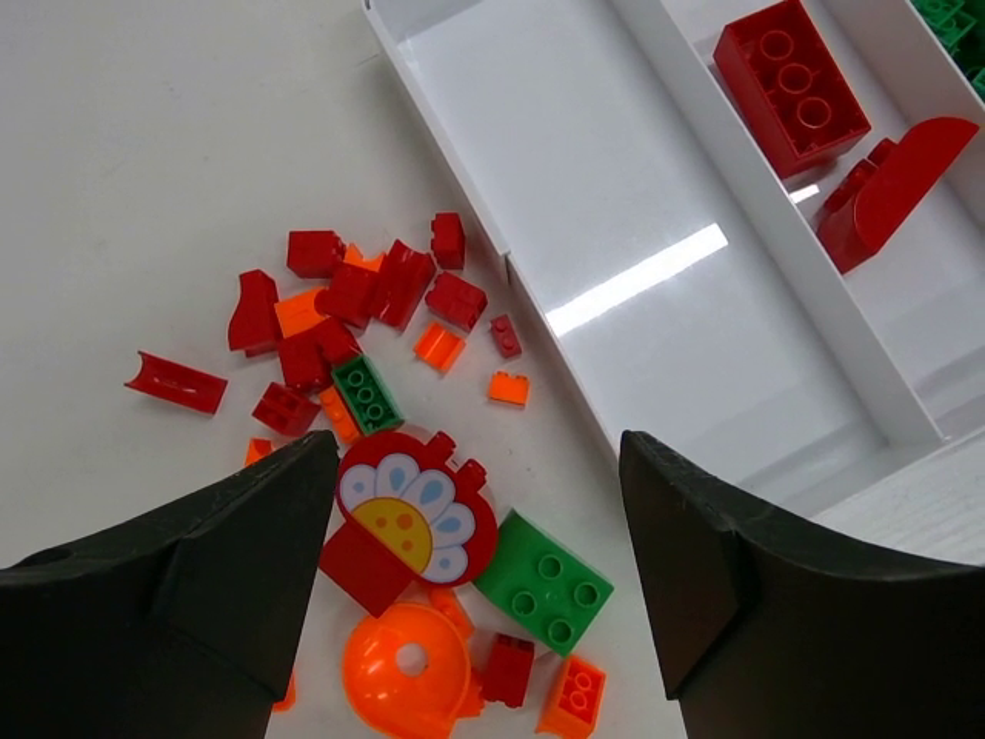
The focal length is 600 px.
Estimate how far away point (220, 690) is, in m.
0.090
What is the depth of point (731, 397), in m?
0.242
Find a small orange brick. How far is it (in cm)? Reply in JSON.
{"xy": [508, 388], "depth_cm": 24.5}
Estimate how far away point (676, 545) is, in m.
0.102
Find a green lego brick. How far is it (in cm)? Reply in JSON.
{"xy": [534, 581], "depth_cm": 22.0}
